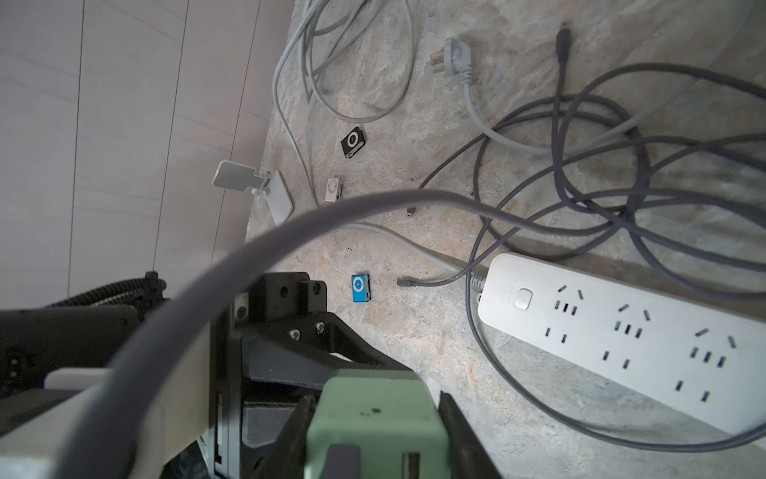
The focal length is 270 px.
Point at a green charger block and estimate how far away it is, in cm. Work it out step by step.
Pixel: (376, 411)
Endpoints: (310, 424), (443, 424)
Span in the image = 443 - 310 = 133 px
True span ≈ 3.8 cm
Depth = focal length · true span / span in the image = 270 · 3.8 / 133 = 7.7 cm
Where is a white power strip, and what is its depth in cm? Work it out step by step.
Pixel: (684, 351)
Endpoints: (615, 381), (645, 290)
Span in the image = √((645 - 615)² + (381 - 290)²) = 96 px
True span ≈ 7.3 cm
Depth = focal length · true span / span in the image = 270 · 7.3 / 96 = 20.5 cm
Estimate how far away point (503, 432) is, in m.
0.297
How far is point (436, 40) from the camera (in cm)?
36.4
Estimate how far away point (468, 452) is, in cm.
6.8
